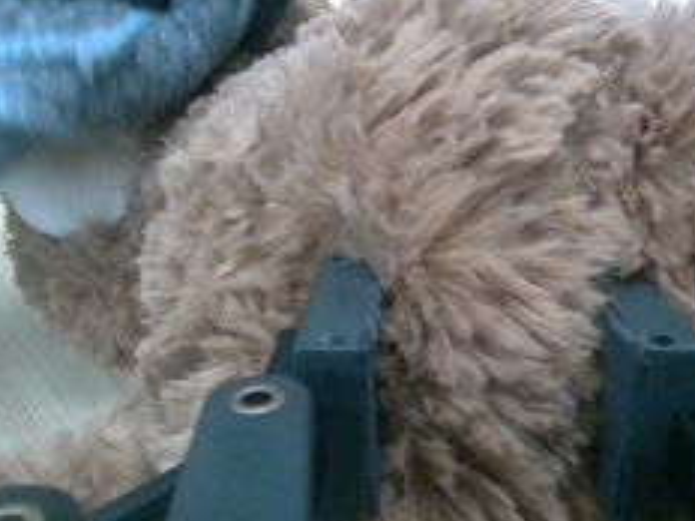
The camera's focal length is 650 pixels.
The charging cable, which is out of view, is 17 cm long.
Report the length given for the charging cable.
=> The charging cable is given as 17 cm long.
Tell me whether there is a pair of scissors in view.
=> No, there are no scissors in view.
Are the camera and the surface at (82, 43) more than 7cm apart? True or false?
=> true
Which is closer to where the photo was taken from, the surface at (483, 178) or the surface at (64, 130)?
=> the surface at (483, 178)
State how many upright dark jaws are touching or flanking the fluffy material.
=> Two jaws
If I'm looking through this camera, how far away is the spot at (486, 333)? I need it in cm. A rough figure will do.
=> 8cm
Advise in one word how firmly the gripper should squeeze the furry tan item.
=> Gently
